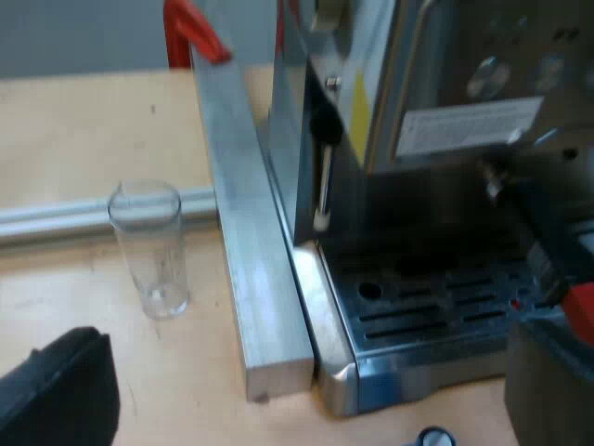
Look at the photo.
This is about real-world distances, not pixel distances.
- distance between point [357, 324] and point [560, 233]: 172 mm
- distance from camera to point [278, 314]: 437 mm
- point [32, 26] or point [181, 380] farther away: point [32, 26]
- point [466, 417] distance from lens: 444 mm
